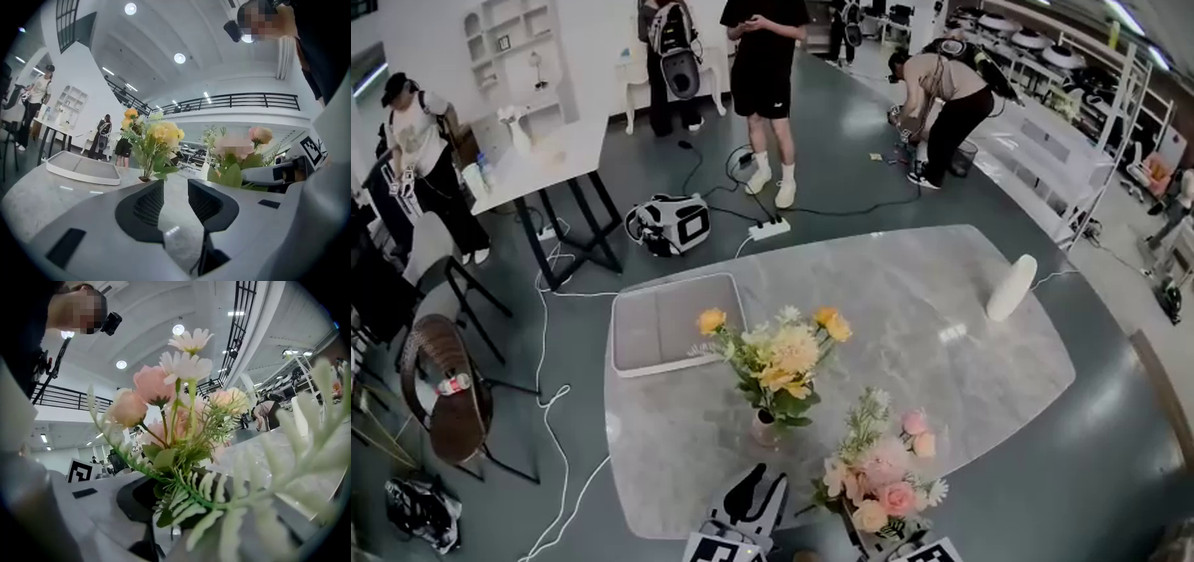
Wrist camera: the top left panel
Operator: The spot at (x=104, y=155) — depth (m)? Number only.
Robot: 2.280
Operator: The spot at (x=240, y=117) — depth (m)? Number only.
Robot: 2.148
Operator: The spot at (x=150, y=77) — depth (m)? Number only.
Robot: 4.429
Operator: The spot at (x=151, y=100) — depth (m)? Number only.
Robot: 5.899
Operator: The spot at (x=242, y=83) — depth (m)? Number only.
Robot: 2.786
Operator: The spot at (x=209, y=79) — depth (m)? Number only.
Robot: 3.523
